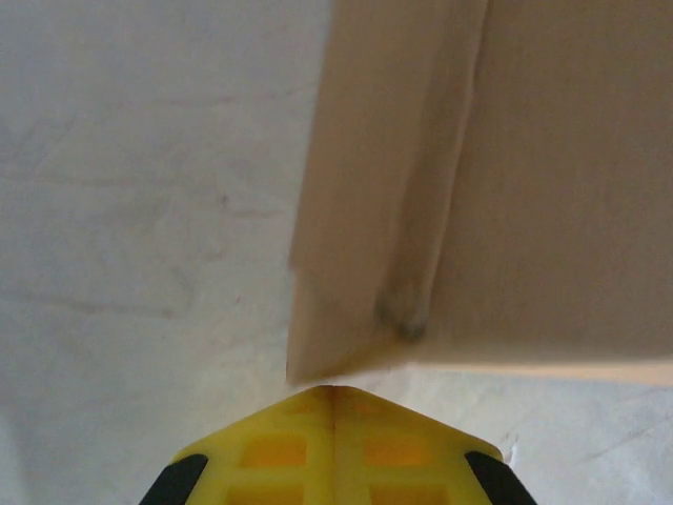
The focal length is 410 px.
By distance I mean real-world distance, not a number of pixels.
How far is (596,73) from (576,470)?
4.80 inches

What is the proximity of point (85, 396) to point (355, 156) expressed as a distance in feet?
0.248

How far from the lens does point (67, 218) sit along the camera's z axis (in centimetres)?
7.6

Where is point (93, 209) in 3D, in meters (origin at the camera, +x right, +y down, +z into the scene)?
(-0.045, -0.008, 0.077)

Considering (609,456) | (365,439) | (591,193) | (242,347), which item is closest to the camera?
(365,439)

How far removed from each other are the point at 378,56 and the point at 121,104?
54 millimetres

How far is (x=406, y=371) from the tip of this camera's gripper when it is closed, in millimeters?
24

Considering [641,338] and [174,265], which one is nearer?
[174,265]

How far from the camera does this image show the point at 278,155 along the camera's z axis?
8.7 centimetres

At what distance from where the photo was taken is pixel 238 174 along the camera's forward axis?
0.278 ft

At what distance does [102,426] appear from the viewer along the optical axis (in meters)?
0.084

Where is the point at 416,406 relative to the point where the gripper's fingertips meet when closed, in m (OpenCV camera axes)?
(0.022, 0.005, 0.016)

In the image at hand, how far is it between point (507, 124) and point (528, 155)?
1.0cm

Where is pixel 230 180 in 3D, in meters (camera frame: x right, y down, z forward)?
(-0.020, -0.015, 0.085)

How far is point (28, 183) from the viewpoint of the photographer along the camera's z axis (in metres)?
0.073

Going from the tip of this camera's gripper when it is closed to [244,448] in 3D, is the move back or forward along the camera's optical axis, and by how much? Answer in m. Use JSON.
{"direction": "back", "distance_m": 0.026}

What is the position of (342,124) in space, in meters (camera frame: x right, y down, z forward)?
(0.003, -0.029, 0.091)

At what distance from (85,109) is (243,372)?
6.1 cm

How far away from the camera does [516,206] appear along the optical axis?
10.9 cm

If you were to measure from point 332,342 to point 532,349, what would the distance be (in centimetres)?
6.2

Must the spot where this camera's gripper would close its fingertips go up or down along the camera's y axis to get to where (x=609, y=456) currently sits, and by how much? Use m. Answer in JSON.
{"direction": "down", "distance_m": 0.033}

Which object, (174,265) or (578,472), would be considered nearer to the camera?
(174,265)

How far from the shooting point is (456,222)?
0.105 m

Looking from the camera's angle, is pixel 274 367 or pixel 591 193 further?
pixel 591 193

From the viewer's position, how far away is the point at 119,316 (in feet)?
0.268

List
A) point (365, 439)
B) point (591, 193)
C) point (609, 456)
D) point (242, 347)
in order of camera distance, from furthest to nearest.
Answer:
1. point (609, 456)
2. point (591, 193)
3. point (242, 347)
4. point (365, 439)

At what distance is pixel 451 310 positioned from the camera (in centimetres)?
10.8
